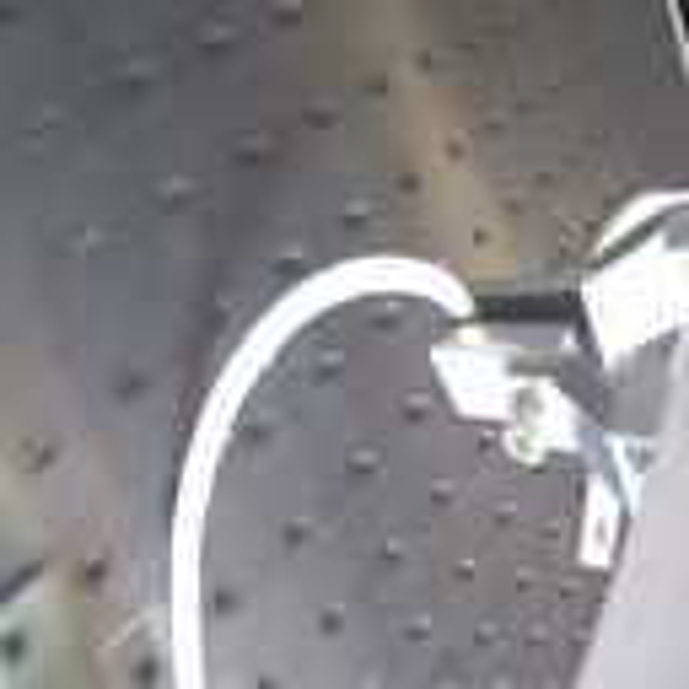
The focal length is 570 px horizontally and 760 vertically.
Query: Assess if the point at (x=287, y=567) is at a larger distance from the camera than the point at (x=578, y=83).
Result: no
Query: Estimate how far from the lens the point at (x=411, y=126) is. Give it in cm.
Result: 17.8cm
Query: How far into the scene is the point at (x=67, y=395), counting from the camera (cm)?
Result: 11.7cm
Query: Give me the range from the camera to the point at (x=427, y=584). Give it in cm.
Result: 17.7cm
